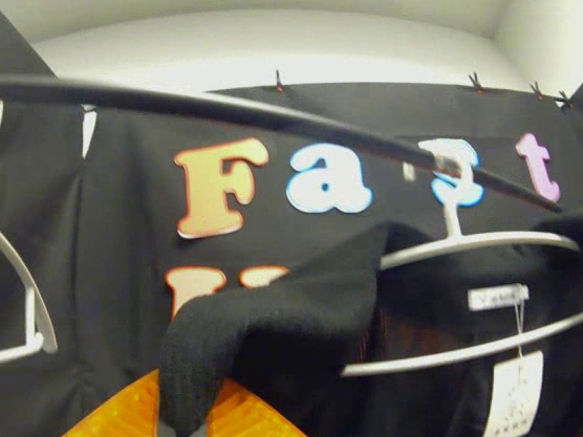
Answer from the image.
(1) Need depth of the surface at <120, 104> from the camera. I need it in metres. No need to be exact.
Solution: The surface at <120, 104> sits about 0.15 m away.
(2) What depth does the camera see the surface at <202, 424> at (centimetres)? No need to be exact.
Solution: I'd say 9 cm.
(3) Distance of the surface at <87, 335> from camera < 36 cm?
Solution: no
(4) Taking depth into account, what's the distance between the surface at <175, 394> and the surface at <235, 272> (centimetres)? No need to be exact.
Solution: The distance is about 75 cm.
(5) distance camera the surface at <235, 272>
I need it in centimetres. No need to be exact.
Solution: I'd estimate 83 cm.
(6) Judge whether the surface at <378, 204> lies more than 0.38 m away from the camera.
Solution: yes
